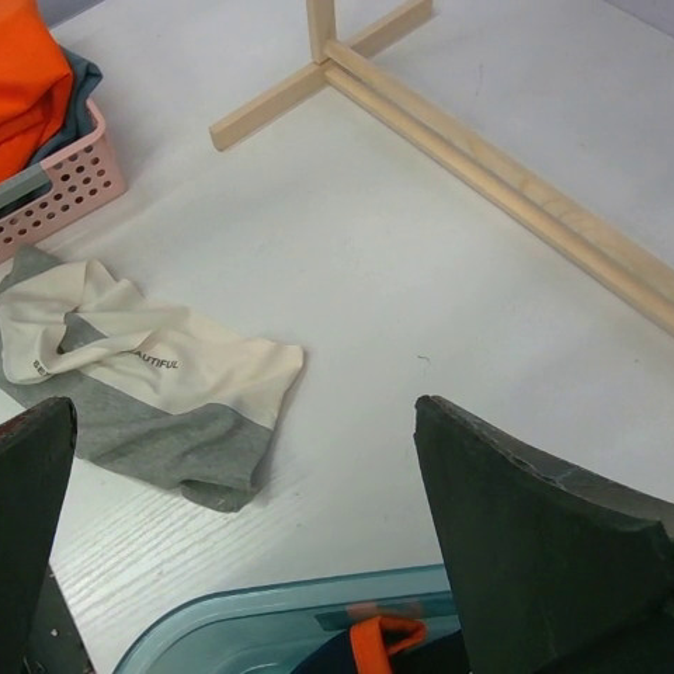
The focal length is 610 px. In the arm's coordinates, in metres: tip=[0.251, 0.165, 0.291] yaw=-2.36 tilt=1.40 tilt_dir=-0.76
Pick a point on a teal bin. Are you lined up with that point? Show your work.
Teal bin: at (249, 631)
Where the gripper would land if lowered straight down: (310, 576)
Error right in the image: about -0.032 m
Error up in the image: about -0.036 m
Image right, in the arm's axes = (cos(yaw), sin(yaw)) = (cos(-2.36), sin(-2.36)) = (-0.710, -0.704)
Image up, in the arm's axes = (-sin(yaw), cos(yaw)) = (0.704, -0.710)
Move = error right * image right + error up * image up = -0.032 * (-0.710, -0.704) + (-0.036) * (0.704, -0.710) = (-0.003, 0.048) m
Target = tip + move = (0.251, 0.165) + (-0.003, 0.048) = (0.248, 0.213) m
Distance to move = sqrt((-0.003)^2 + 0.048^2) = 0.048 m
Lined up (within 0.02 m)? 0.048 >= 0.02, so no
